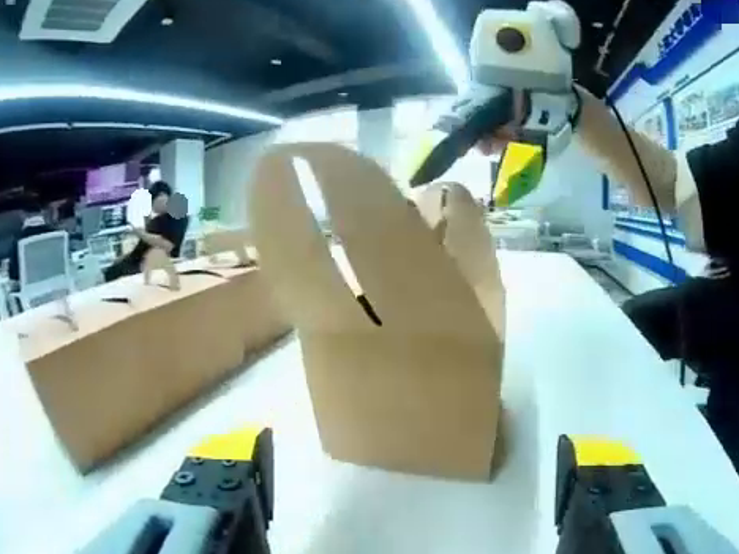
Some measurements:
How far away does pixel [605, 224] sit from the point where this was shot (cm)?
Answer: 330.4 cm.
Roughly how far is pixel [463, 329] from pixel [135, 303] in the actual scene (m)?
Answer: 0.230 m.
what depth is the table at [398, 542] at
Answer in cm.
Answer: 11.3 cm.
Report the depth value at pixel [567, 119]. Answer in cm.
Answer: 17.9 cm.
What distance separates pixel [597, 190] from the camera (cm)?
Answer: 344.2 cm.
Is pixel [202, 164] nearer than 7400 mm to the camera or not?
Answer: Yep.
